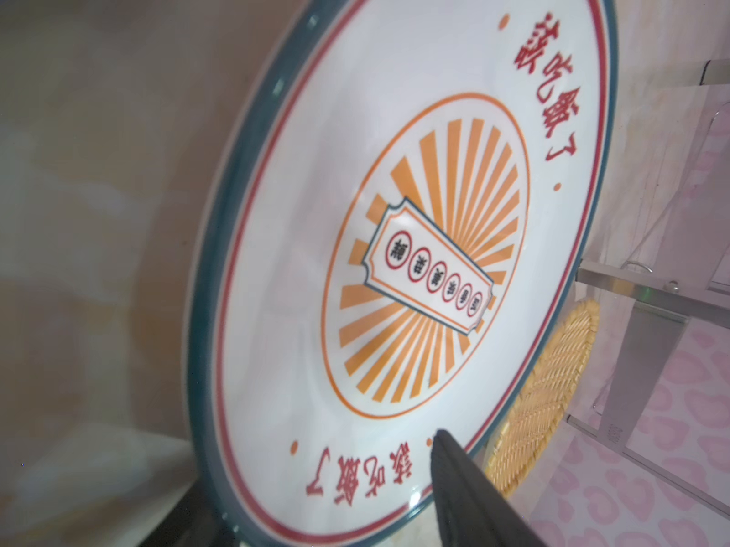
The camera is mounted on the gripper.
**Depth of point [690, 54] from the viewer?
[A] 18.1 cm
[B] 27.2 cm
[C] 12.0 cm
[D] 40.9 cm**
B

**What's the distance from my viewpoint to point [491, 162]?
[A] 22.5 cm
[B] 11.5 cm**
B

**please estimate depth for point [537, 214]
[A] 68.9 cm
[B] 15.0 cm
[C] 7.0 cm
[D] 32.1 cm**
B

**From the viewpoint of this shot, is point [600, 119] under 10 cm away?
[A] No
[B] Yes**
A

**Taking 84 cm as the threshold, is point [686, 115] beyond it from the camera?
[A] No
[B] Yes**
A

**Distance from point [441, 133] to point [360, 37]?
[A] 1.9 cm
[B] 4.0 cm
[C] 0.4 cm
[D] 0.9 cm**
B

